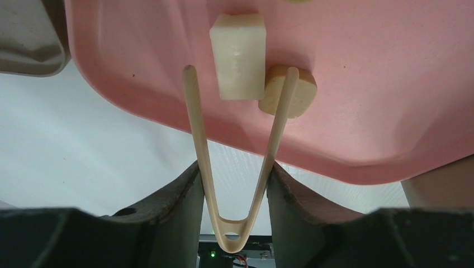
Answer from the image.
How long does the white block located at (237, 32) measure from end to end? 1.4 in
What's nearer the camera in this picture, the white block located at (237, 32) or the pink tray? the white block
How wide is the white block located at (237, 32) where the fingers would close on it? 0.8 in
